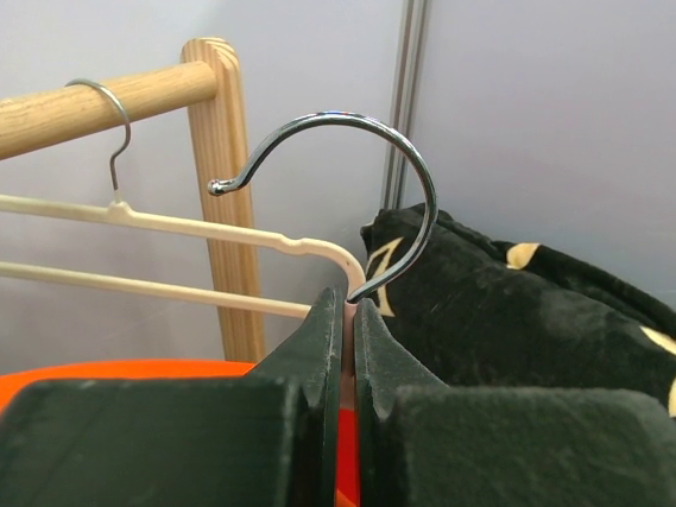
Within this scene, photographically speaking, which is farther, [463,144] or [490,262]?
[463,144]

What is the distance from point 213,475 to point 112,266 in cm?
55.7

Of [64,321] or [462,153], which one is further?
[462,153]

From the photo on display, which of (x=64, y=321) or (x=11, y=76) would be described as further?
(x=64, y=321)

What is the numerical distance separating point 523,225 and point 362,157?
0.890 ft

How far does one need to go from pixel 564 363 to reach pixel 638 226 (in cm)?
22.6

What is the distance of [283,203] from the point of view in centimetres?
67.6

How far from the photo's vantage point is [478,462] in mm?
30

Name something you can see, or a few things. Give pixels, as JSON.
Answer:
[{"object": "hanger", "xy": [335, 116]}]

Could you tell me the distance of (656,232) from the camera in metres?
0.56

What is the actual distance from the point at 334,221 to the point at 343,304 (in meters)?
0.65

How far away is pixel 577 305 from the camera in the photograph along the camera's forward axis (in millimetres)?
527

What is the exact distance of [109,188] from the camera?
1.605ft

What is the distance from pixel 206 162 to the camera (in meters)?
0.38

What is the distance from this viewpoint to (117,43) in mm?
437

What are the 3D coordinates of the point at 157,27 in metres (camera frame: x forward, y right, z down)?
(0.456, -0.178, -0.223)

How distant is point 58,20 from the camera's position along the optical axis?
1.307 feet

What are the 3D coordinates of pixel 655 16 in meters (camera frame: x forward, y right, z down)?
(0.488, 0.347, -0.260)
